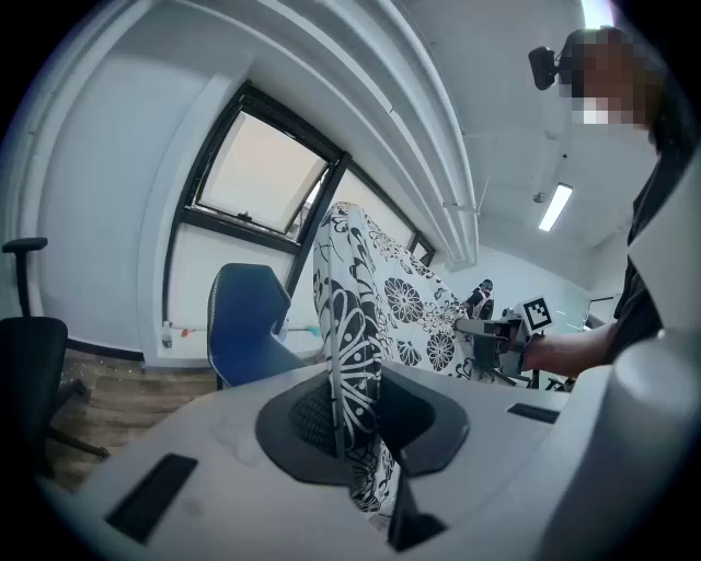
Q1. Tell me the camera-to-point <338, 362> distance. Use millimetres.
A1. 83

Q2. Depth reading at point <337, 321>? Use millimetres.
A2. 92

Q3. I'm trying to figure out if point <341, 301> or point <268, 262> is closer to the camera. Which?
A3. point <341, 301>

